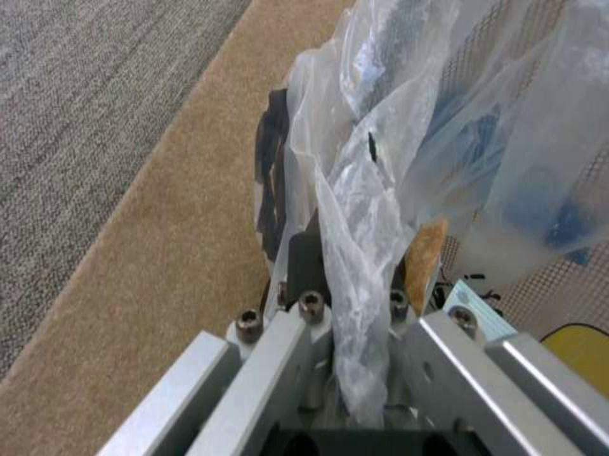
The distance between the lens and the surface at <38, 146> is 13.4 in.
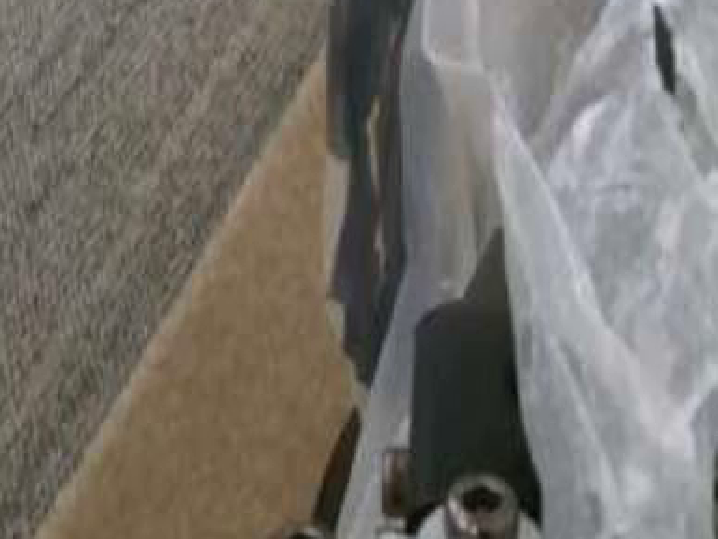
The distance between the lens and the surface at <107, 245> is 17.6 in.
